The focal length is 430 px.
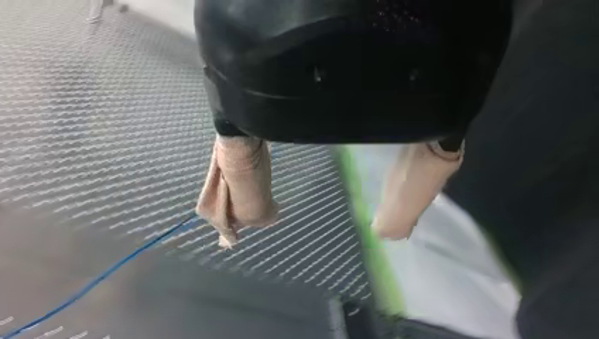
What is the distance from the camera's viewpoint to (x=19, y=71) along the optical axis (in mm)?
599

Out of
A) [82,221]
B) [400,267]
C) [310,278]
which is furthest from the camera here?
[400,267]

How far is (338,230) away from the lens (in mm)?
722

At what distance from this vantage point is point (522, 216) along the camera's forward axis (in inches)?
38.59

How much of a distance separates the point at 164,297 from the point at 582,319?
2.352ft

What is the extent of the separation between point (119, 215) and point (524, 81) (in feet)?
2.885

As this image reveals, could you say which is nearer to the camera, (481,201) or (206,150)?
(206,150)

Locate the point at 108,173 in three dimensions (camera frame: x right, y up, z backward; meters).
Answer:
(-0.248, 0.012, -0.543)

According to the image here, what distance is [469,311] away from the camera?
0.749 m

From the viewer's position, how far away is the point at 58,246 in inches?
17.05

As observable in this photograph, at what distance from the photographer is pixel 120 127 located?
0.624 m

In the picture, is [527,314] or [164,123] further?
[527,314]

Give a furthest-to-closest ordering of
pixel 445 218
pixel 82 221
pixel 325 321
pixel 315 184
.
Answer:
pixel 445 218 → pixel 315 184 → pixel 325 321 → pixel 82 221

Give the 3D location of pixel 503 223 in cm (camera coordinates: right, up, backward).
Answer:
(46.7, -9.6, -101.1)

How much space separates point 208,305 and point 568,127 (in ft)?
2.638

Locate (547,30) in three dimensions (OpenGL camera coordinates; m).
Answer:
(0.512, 0.322, -0.908)

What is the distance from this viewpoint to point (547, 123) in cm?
92.2

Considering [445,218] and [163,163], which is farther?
[445,218]

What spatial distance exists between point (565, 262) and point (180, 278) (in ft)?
2.515

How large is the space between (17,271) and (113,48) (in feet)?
1.692

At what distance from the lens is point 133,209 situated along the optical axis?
0.521 meters

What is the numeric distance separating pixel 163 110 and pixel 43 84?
17.3cm

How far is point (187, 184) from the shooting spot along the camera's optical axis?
1.992 feet
